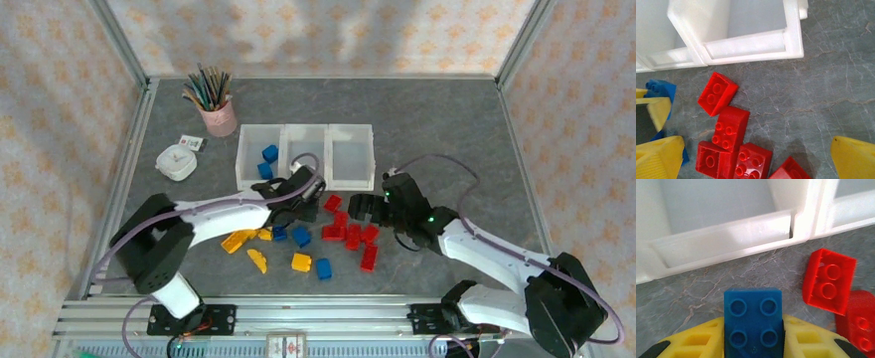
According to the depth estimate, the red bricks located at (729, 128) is 7 inches from the camera.
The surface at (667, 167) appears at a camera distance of 3 inches.
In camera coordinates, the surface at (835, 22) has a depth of 6 inches.
